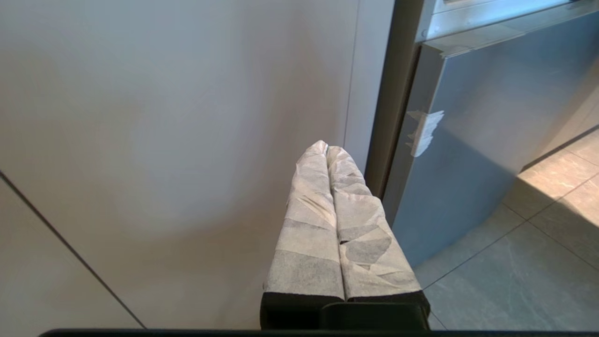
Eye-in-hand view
Which of these two is further from the camera: the surface at <121, 257>, the surface at <199, 99>?
=> surface at <121, 257>
What's the depth of the surface at <217, 26> in this frame? Answer in cm. Leave out the unit.
=> 32.0
The surface at <25, 62> or the surface at <418, 147>: which one is nearer the camera?
=> surface at <25, 62>
